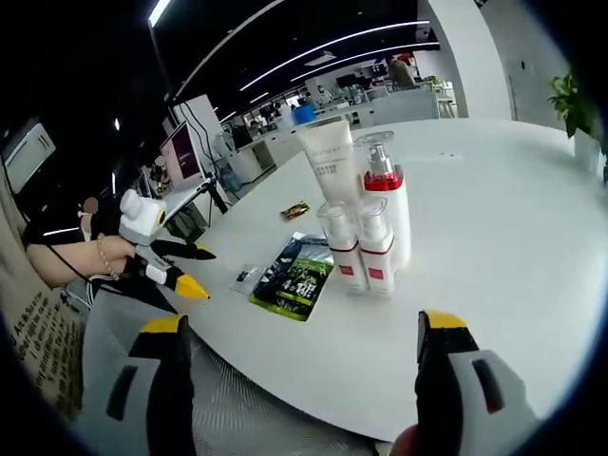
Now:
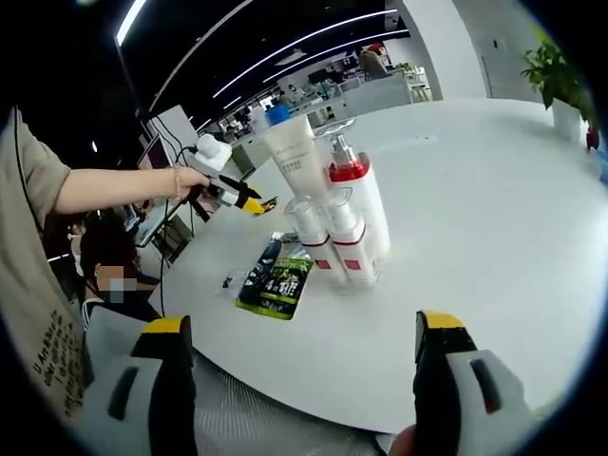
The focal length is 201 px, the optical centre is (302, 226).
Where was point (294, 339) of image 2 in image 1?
[306, 341]
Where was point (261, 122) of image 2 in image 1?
[286, 120]
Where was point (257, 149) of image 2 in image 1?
[280, 147]
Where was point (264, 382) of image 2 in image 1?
[271, 380]
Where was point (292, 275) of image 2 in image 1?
[310, 276]
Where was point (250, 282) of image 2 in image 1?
[266, 279]
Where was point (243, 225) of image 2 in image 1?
[263, 221]
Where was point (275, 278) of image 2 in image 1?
[293, 278]
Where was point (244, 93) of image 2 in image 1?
[271, 90]
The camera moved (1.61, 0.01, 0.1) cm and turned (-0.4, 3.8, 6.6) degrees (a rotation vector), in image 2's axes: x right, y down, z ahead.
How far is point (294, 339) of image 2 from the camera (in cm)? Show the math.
Same point in image 1: (306, 341)
Lens distortion: too large to triangulate
Depth by eye ~ 20.2 cm
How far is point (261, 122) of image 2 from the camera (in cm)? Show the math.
Same point in image 1: (286, 120)
Lens distortion: too large to triangulate
Depth by eye ~ 266.2 cm
